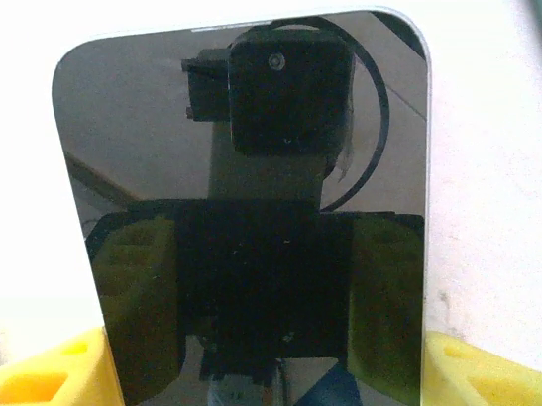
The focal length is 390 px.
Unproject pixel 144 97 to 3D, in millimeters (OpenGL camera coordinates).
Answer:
(-28, 24, -87)

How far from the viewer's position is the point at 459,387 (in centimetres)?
6.9

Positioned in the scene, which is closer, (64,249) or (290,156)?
(290,156)

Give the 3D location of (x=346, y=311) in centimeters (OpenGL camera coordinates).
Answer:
(1.6, -2.3, -8.3)

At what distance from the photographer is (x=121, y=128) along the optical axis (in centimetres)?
9.0

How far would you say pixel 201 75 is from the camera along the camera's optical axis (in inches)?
2.97

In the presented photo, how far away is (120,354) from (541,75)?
0.12 metres

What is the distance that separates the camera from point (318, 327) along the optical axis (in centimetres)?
8.5

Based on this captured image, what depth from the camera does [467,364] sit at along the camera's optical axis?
75 mm

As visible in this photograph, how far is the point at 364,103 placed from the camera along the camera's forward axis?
7.3 cm

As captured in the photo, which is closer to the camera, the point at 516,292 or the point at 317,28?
the point at 317,28

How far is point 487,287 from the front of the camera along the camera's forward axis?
4.09 inches

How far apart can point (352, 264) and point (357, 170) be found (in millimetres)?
20

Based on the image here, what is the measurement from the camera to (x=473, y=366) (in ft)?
0.24

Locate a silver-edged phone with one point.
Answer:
(247,205)

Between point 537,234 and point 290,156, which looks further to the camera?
point 537,234
